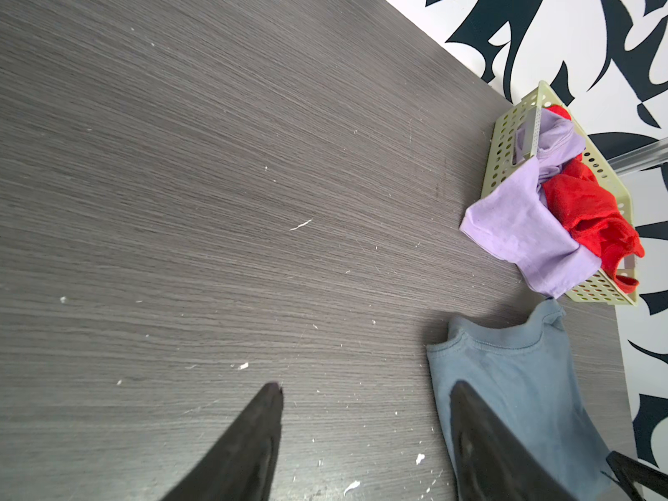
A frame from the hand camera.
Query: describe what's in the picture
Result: Two dark gripper fingers reach over a scuffed wood-grain surface, with a blue-grey garment lying flat near a pale basket of lavender and red fabric, and a black-and-white patterned backdrop behind.
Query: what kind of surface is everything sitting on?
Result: a dark wood-grain tabletop
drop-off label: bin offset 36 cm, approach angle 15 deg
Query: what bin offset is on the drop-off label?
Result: The bin offset is 36 cm.
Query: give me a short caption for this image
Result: A gripper hovers over a table with clothes in and beside a basket.
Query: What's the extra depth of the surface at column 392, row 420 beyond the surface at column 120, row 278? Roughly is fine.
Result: That's about 0.07 metres.
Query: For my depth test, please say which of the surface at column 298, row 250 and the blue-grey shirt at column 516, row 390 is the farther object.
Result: It would be the blue-grey shirt at column 516, row 390.
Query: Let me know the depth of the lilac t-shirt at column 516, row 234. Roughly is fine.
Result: Roughly 0.34 metres from the viewpoint.
